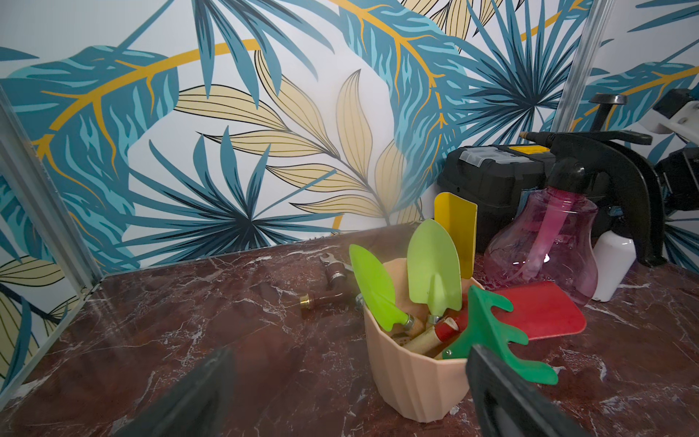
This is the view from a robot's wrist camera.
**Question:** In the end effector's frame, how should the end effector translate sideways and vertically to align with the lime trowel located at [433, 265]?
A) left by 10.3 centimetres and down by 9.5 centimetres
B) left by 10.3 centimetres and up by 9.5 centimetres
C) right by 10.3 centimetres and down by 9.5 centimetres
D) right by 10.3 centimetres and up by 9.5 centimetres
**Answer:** C

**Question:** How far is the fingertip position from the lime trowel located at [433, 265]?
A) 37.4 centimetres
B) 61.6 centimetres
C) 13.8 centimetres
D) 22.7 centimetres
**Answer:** D

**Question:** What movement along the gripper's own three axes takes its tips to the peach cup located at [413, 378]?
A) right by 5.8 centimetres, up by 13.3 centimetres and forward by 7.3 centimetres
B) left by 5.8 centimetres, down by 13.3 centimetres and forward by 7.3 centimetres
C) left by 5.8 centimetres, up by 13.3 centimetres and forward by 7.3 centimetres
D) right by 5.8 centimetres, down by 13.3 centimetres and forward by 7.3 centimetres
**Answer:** D

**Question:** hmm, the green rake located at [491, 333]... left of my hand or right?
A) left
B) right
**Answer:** B

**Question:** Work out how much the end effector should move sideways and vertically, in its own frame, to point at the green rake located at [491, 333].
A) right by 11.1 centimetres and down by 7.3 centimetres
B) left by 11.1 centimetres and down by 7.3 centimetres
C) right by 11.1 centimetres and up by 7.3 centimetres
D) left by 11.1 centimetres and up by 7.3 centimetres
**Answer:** A

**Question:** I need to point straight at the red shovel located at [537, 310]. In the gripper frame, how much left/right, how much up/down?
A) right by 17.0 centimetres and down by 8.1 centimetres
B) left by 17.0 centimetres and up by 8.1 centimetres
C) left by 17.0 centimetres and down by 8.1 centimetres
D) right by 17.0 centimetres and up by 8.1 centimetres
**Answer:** A

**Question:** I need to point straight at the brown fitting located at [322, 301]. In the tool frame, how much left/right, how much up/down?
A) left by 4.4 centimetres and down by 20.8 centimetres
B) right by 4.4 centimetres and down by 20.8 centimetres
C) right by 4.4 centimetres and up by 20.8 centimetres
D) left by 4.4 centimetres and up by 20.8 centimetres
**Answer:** A

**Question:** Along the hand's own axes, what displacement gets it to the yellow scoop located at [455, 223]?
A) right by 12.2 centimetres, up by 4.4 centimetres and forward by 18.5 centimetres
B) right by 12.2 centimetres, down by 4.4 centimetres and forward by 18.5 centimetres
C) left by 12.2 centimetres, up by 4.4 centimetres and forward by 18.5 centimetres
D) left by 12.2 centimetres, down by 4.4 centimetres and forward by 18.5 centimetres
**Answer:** B

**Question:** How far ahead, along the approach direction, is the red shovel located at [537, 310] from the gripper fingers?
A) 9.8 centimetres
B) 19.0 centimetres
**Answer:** A

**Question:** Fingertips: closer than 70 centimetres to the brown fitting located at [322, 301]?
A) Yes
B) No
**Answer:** A

